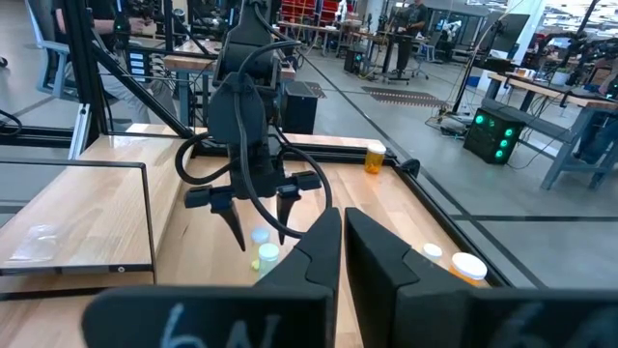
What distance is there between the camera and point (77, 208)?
0.457 m

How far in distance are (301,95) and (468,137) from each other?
2.470 meters

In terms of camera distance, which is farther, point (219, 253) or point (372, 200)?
point (372, 200)

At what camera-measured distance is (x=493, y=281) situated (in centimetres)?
49.2

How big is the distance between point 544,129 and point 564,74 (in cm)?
61.3

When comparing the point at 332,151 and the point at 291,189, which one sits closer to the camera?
the point at 291,189

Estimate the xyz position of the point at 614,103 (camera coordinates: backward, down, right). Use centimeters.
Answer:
(-246.2, -55.1, 244.5)

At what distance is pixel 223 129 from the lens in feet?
1.086

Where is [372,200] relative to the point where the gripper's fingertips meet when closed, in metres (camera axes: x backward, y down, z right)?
(-0.574, 0.042, 0.126)

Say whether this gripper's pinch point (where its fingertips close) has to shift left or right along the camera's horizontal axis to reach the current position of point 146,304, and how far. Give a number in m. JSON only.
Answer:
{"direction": "left", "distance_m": 0.028}

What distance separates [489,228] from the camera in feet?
7.897

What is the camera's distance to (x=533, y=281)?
193.1cm

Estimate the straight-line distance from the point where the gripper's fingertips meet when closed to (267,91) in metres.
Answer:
0.305

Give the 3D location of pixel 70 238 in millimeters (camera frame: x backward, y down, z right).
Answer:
(-401, 86, -313)

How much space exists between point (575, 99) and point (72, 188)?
3.317 metres

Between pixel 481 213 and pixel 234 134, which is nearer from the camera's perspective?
pixel 234 134

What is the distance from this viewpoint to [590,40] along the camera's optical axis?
272.9 centimetres

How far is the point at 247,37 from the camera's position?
411mm

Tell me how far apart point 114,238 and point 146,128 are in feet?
1.598

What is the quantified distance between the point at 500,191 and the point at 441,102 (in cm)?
286.2

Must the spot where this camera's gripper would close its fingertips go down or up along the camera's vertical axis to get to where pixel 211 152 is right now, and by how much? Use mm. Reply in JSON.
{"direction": "up", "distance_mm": 70}

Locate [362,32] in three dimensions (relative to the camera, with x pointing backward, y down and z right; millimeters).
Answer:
(-5571, -2531, 950)

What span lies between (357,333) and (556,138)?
385.9cm

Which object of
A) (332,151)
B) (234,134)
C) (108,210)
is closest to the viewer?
(234,134)

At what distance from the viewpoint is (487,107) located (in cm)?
375.1

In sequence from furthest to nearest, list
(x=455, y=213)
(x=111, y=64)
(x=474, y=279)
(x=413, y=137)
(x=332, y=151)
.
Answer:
1. (x=413, y=137)
2. (x=455, y=213)
3. (x=332, y=151)
4. (x=111, y=64)
5. (x=474, y=279)

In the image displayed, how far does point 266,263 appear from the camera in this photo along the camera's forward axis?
0.409m
